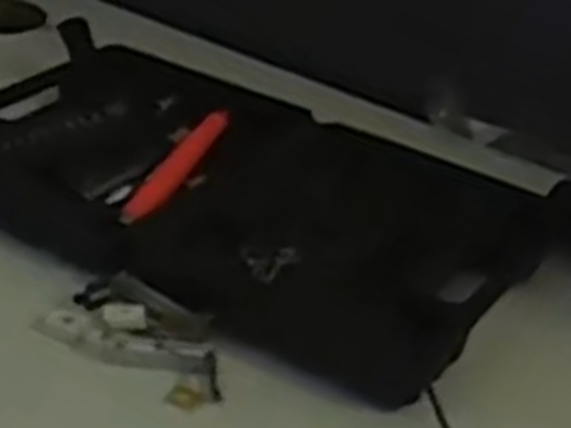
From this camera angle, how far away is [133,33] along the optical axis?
0.945m

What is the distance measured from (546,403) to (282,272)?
0.150 m

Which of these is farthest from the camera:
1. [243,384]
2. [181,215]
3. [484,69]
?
[484,69]

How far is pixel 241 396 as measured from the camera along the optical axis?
557mm

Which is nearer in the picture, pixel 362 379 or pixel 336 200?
pixel 362 379

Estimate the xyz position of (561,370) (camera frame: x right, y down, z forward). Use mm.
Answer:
(141, 80, 638)

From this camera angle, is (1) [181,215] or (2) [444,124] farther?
(2) [444,124]

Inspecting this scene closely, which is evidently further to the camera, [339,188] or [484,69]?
[484,69]

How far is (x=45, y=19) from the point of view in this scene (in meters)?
0.928

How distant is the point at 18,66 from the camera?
0.845 m

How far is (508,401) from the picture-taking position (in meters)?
0.644

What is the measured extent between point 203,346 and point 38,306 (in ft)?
0.288

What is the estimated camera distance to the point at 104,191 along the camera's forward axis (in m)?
0.674

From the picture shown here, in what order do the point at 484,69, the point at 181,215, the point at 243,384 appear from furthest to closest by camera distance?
the point at 484,69 → the point at 181,215 → the point at 243,384

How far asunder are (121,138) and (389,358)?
21.8cm

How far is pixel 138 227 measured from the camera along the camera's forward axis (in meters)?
0.637

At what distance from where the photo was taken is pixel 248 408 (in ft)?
1.814

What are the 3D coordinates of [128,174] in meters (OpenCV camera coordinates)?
(-0.089, -0.022, 0.691)

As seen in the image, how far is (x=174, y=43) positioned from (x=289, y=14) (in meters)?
0.108

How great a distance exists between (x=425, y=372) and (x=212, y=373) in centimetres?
10.0

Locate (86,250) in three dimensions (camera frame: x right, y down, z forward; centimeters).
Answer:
(-10.3, 1.9, 63.6)

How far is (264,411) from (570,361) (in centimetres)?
17.7

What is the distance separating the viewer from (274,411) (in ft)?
1.812
